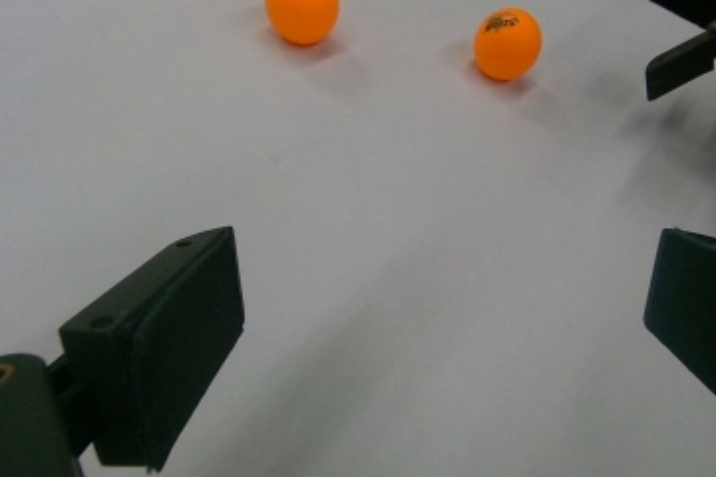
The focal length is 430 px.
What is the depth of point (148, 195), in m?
0.171
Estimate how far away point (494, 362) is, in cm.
16.6
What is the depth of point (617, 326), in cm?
18.9
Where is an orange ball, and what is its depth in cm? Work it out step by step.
Location: (305, 28)
Edge pixels: (271, 22), (335, 22)
Apparent size = 335 - 271 = 64 px
Actual size ~ 3.4 cm
Depth = focal length * actual size / apparent size = 430 * 3.4 / 64 = 22.8 cm
